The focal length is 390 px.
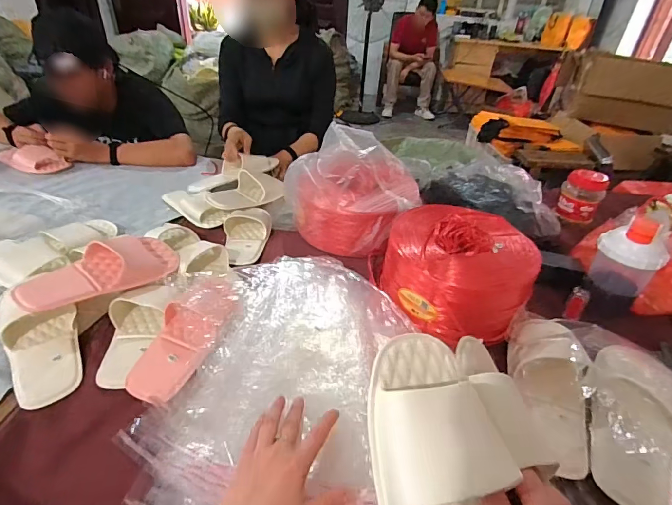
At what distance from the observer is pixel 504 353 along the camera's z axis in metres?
0.654

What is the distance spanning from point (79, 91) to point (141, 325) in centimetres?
102.6

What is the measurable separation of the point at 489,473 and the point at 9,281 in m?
0.810

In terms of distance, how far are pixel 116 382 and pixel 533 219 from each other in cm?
88.8

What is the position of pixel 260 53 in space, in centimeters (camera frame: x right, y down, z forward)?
(-26.0, -68.6, 133.4)

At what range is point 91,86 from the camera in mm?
1296

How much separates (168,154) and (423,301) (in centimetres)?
104.8

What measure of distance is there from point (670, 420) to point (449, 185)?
2.119ft

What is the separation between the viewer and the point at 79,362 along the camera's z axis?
22.86 inches

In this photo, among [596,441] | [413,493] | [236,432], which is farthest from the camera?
[596,441]

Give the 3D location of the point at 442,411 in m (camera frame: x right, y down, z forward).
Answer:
(0.091, 0.135, 0.327)

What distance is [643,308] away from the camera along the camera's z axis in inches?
31.87

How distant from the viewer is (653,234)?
0.641 m

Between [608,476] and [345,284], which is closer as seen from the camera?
[608,476]

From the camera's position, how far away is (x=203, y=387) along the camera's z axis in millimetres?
484

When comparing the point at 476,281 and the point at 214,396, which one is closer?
the point at 214,396

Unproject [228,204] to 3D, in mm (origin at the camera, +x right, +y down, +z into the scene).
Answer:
(-281, -126, 1009)

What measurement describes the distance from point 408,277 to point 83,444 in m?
0.515

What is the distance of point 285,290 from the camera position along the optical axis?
63.2 cm

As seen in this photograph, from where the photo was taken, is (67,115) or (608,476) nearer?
(608,476)

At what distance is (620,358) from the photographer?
59.0cm

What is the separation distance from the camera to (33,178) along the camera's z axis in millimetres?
1099

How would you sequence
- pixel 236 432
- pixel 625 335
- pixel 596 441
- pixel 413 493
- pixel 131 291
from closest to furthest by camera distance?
pixel 413 493 → pixel 236 432 → pixel 596 441 → pixel 131 291 → pixel 625 335
